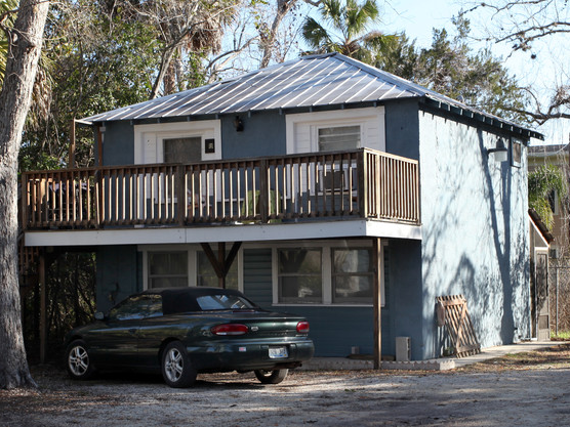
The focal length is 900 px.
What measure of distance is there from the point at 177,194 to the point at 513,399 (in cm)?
723

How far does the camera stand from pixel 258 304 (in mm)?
17764

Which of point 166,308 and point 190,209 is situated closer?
point 166,308

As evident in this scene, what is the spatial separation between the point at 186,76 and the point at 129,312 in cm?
1401

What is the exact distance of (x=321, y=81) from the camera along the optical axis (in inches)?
738

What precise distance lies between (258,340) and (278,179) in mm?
4382

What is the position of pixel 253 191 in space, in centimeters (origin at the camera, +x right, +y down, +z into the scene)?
(-53, -36, 1518)

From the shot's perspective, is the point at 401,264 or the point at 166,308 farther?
the point at 401,264

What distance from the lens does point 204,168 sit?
15762 millimetres

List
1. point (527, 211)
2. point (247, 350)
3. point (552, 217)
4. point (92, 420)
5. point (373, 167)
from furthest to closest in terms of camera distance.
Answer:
point (552, 217), point (527, 211), point (373, 167), point (247, 350), point (92, 420)

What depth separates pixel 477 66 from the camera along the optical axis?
3567 centimetres

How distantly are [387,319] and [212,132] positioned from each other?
5255 millimetres

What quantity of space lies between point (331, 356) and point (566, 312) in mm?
8518

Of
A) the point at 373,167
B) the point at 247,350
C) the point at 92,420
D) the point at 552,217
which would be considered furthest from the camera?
the point at 552,217

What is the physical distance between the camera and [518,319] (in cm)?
2122

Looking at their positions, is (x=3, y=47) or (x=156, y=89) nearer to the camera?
(x=3, y=47)

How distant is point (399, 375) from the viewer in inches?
563

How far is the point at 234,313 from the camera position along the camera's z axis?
42.0 feet

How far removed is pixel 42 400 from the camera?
11.8 meters

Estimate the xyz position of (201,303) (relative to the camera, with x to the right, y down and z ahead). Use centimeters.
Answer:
(-124, 134, 1334)

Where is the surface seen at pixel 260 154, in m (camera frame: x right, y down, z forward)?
(-0.48, -1.18, 17.86)

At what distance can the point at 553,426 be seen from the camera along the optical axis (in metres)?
8.84

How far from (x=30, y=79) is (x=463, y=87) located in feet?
80.1
